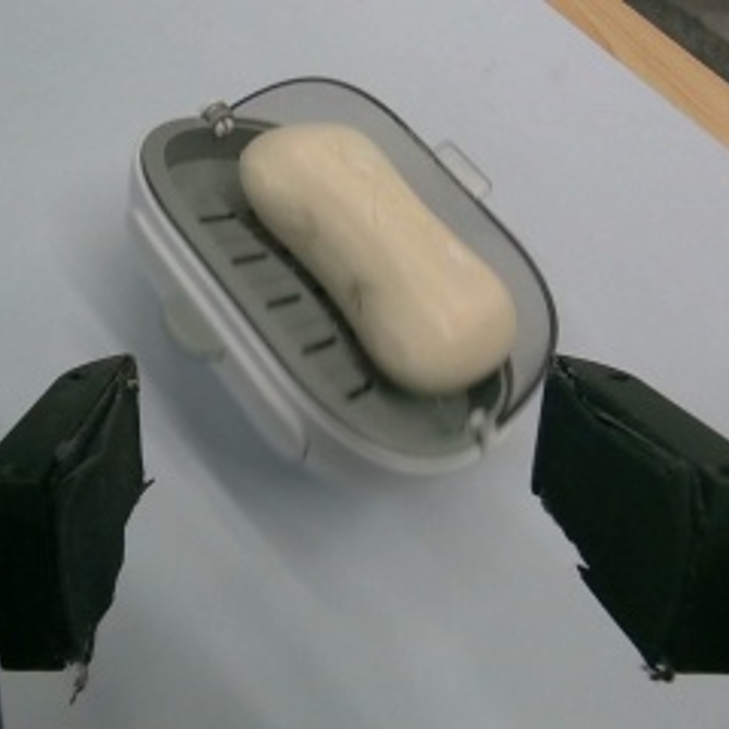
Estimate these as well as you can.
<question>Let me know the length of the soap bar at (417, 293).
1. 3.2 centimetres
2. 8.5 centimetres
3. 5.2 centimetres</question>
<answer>2.</answer>
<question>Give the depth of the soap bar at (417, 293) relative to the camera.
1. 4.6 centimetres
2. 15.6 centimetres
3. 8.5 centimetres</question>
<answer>2.</answer>
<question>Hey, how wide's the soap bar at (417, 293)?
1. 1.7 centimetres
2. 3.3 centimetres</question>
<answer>2.</answer>
